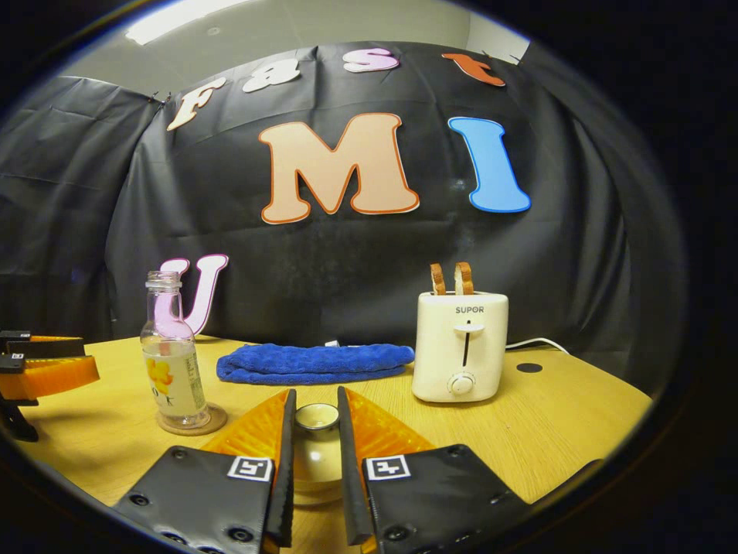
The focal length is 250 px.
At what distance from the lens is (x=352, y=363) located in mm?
420

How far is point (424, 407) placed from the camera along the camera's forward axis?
0.31 meters

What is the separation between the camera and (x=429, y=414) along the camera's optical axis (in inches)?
11.19

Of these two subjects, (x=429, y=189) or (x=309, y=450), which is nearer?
(x=309, y=450)

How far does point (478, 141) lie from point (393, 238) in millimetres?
397

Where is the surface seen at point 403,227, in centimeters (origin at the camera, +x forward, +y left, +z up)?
(56.9, -8.3, 13.2)

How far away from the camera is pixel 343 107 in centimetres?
57.5

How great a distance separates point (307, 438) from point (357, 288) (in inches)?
20.34

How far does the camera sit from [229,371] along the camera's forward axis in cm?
35.5

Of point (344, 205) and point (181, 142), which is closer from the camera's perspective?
point (344, 205)

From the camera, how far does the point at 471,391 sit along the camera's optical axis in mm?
287

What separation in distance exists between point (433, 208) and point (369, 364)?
1.351 ft

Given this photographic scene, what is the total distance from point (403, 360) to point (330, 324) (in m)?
0.24

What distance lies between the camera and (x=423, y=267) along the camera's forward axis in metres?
0.58

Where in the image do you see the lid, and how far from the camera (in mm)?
[317,423], 100 mm

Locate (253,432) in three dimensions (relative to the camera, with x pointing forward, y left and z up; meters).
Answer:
(0.074, 0.044, -0.073)

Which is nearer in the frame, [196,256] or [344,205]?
[344,205]

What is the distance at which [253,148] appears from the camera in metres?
0.60
